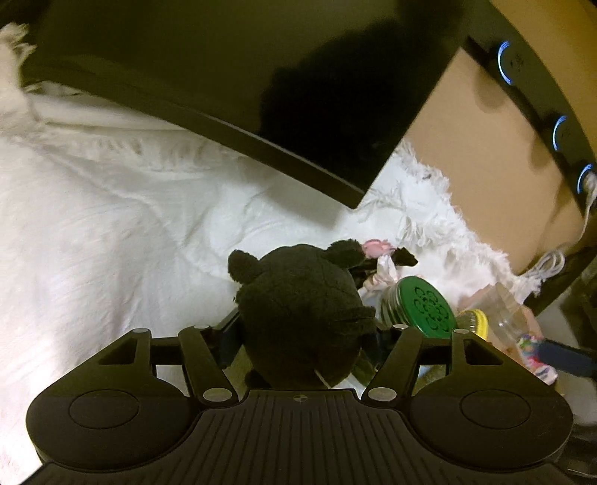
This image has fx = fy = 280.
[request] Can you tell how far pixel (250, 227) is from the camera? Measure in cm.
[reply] About 25 cm.
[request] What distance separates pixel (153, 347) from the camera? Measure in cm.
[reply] About 8 cm.
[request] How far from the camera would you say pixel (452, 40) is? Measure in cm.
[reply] About 14 cm.
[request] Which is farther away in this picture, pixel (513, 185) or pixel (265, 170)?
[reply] Pixel (513, 185).
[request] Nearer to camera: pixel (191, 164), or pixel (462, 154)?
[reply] Pixel (191, 164).
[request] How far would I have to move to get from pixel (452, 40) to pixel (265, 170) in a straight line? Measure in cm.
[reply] About 20 cm.
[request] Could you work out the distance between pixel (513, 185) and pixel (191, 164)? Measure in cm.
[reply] About 45 cm.
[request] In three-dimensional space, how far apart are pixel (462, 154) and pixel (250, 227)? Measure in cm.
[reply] About 29 cm.
